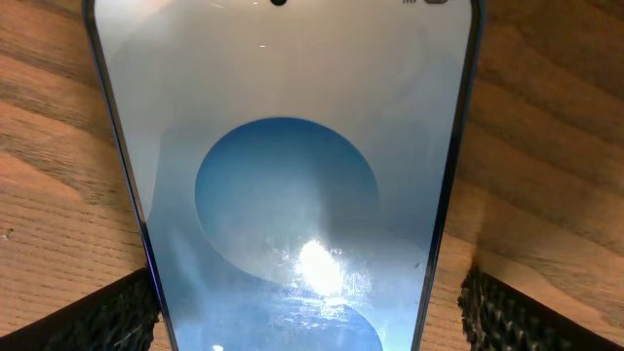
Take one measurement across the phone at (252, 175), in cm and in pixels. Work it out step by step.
Real size ~ 7.4 cm
Edges: (126, 175), (452, 175)
Apparent size = 452 - 126 = 326 px
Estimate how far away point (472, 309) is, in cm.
9.4
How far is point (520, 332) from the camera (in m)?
0.072
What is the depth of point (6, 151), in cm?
7.9
